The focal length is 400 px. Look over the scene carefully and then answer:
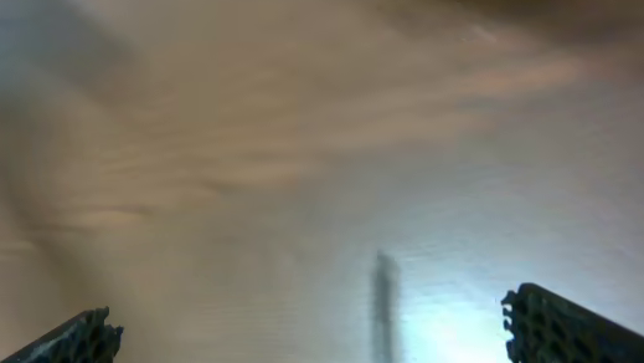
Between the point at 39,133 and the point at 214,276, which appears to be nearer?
the point at 214,276

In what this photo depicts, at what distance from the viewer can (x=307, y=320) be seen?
0.278 metres

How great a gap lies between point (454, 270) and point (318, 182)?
0.318 feet

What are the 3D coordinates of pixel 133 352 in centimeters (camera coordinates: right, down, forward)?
(-17.5, 15.8, 35.8)

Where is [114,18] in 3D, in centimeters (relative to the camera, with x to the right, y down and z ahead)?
(-17.2, -13.5, 32.1)

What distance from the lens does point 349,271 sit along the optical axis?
0.856 feet

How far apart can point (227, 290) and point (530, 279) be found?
20.4cm

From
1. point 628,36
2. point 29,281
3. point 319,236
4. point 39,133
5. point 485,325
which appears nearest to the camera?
point 628,36

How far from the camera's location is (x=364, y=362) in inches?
10.40

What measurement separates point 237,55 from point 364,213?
13.9cm

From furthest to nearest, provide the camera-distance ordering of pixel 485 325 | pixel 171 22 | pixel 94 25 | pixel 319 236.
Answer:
pixel 94 25 → pixel 171 22 → pixel 319 236 → pixel 485 325

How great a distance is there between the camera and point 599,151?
0.660 ft

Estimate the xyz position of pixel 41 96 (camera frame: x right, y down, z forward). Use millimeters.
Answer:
(-274, -83, 372)

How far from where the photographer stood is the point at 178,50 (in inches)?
11.74

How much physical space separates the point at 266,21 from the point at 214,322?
0.749 ft

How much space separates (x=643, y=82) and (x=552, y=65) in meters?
0.037

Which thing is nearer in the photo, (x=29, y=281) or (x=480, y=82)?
(x=480, y=82)

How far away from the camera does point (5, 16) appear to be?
1.255 ft

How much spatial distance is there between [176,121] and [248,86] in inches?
2.83

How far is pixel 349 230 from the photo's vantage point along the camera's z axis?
0.258 m

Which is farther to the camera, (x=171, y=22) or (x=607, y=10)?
(x=171, y=22)

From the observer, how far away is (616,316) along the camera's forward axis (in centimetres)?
20.6

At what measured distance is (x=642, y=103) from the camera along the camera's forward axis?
7.60 inches
